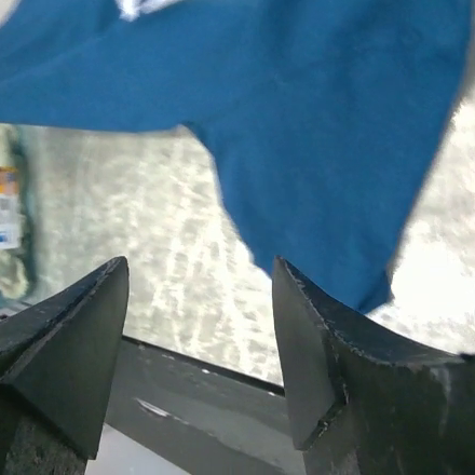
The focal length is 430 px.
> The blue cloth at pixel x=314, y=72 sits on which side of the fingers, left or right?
Right
